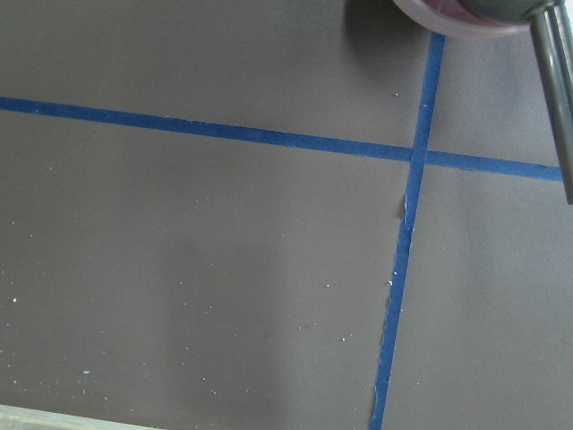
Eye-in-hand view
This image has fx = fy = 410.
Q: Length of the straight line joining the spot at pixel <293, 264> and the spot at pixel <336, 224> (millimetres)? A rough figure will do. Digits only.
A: 45
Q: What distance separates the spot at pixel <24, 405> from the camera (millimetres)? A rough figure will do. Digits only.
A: 335
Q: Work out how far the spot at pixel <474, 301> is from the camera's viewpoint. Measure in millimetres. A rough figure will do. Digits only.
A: 308
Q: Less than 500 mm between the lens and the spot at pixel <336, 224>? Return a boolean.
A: True
